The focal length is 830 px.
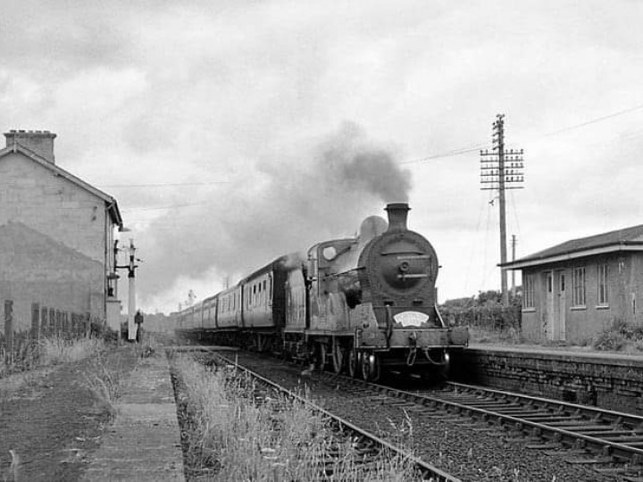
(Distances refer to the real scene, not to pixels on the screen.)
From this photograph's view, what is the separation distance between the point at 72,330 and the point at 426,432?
64.6 ft

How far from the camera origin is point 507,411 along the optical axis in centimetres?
1244

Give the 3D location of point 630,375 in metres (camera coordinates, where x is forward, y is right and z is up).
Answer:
(12.28, 4.55, -1.98)

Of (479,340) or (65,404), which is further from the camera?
(479,340)

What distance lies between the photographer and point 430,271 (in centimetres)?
1681

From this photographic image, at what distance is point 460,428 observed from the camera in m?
11.1

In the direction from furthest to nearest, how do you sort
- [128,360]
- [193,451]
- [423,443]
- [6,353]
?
[128,360] > [6,353] > [423,443] > [193,451]

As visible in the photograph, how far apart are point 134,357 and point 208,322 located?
3038 centimetres

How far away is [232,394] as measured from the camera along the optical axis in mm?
12242

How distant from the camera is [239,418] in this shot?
8773mm

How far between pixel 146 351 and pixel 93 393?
42.9 feet

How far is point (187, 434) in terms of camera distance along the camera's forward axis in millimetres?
8906

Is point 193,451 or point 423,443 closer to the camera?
point 193,451

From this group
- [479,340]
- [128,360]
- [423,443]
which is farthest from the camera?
[479,340]

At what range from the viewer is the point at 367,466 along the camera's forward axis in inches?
309

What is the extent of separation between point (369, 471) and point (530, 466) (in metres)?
2.40

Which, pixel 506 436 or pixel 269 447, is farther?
pixel 506 436

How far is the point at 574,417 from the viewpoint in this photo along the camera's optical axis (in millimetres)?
11633

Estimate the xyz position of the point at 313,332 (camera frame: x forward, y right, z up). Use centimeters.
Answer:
(2012, -20, -221)

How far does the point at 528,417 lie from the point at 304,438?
441 cm

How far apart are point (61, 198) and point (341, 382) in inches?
842

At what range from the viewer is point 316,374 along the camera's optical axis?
20.6 m

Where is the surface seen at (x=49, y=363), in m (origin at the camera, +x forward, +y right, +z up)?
(19.33, -6.31, -2.85)
